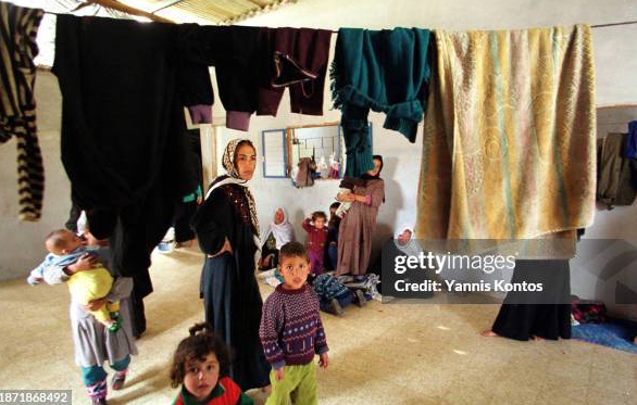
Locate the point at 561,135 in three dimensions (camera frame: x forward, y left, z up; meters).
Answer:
(1.06, -0.75, 0.21)

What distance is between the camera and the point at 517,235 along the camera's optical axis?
3.59ft

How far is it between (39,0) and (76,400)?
286 cm

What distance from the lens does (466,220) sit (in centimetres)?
106

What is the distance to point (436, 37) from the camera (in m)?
1.07

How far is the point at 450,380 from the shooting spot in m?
2.19

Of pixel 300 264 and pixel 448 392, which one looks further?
pixel 448 392

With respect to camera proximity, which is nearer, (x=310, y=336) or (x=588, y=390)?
(x=310, y=336)

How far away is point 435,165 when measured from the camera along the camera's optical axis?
43.9 inches

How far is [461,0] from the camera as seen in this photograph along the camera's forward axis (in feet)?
10.4

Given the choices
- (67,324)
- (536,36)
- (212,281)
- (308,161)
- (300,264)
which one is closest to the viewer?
(536,36)

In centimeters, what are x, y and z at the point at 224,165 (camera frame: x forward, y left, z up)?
(195, 53, 21)

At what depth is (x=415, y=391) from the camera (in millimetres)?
2092

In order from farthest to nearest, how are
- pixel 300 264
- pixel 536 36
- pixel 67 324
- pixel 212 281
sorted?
1. pixel 67 324
2. pixel 212 281
3. pixel 300 264
4. pixel 536 36

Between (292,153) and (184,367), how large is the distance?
137 inches

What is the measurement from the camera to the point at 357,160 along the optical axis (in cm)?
112

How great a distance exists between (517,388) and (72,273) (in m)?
2.61

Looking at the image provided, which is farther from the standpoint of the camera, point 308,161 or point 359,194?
point 308,161

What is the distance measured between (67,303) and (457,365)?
3570mm

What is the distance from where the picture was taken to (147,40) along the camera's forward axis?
3.11ft

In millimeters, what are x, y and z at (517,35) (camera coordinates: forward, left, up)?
(1063, -617, 518)

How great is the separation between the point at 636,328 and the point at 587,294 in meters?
0.40

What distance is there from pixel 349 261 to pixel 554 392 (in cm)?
198
